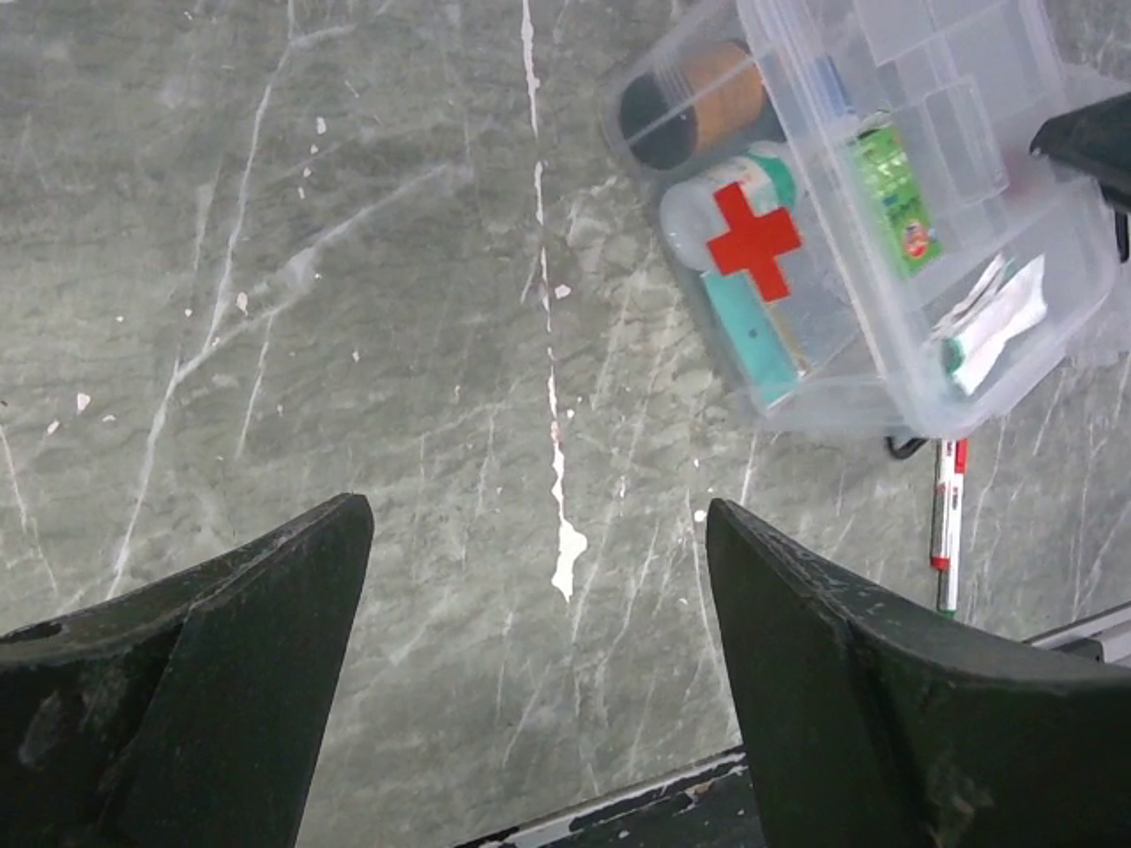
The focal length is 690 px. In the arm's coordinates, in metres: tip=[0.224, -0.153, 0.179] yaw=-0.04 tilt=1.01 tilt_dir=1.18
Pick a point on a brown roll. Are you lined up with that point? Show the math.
Brown roll: at (690, 98)
Going straight down, the gripper lands at: (381, 488)
Offset right in the picture ≈ 0.118 m
Offset up in the picture ≈ 0.174 m
Picture right, in the arm's axes = (cos(yaw), sin(yaw)) = (cos(-0.04), sin(-0.04)) = (0.999, -0.040)
Picture up, in the arm's axes = (-sin(yaw), cos(yaw)) = (0.040, 0.999)
Move = offset right × picture right + offset up × picture up = 0.118 × (0.999, -0.040) + 0.174 × (0.040, 0.999) = (0.125, 0.169) m
New position = tip + move = (0.224, -0.153) + (0.125, 0.169) = (0.349, 0.016) m
Length of the move = √(0.125² + 0.169²) = 0.210 m
Lined up (within 0.02 m)? 0.210 ≥ 0.02, so no
